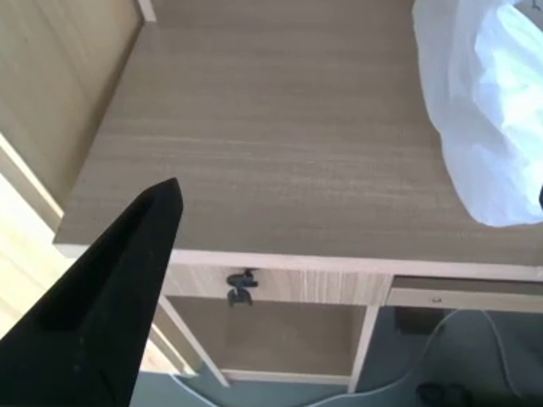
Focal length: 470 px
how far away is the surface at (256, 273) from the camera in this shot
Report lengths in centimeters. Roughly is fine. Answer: 47 centimeters
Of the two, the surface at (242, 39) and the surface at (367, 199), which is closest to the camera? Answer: The surface at (367, 199)
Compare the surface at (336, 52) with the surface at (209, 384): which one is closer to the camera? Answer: The surface at (336, 52)
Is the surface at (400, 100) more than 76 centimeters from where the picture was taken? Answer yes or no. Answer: No
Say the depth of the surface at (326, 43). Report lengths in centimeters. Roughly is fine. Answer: 59 centimeters
